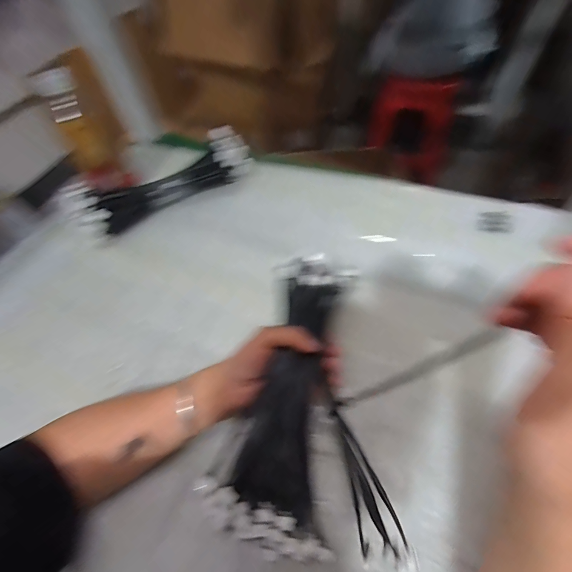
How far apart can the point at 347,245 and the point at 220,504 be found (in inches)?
13.18

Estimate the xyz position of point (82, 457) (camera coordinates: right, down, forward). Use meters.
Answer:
(-0.176, 0.148, 0.280)

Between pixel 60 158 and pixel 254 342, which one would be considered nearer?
pixel 254 342

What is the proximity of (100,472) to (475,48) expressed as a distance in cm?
166.3

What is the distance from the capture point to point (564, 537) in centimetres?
14.3

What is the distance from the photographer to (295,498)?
27.3 cm

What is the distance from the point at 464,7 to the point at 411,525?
1.52 meters

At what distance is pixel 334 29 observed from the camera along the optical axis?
128.8cm

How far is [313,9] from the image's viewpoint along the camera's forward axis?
1.18 m

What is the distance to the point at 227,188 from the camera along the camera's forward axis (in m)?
0.53

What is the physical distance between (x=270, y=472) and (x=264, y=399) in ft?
0.20

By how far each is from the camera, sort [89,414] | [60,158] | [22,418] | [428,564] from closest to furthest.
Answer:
[428,564] → [89,414] → [22,418] → [60,158]

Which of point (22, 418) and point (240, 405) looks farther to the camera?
point (22, 418)

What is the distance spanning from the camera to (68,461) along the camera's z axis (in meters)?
0.27

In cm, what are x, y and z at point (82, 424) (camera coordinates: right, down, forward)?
(-19.0, 12.9, 30.1)

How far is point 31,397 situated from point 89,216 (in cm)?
24.6

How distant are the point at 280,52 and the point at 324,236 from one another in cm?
115.6

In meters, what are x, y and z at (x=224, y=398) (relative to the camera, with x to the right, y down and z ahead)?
(-0.059, 0.109, 0.313)

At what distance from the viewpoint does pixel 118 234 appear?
1.601ft

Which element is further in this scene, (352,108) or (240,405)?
(352,108)

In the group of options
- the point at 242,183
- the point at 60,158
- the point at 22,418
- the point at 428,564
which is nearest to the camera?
the point at 428,564

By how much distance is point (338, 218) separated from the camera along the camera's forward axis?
46.5 centimetres

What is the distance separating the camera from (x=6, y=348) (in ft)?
1.36
